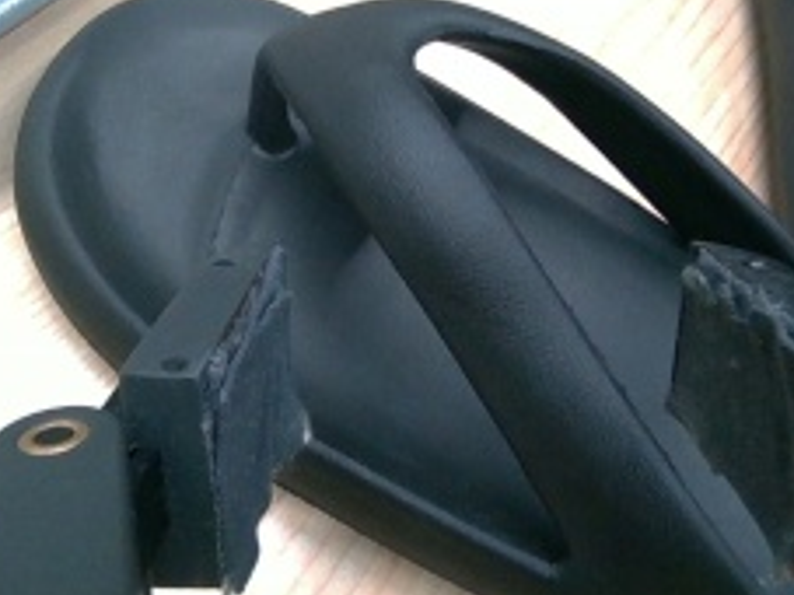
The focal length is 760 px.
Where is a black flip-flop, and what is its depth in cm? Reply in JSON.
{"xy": [243, 127], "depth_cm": 19.7}
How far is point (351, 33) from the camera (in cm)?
16.3
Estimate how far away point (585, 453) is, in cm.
14.3
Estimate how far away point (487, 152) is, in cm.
20.2
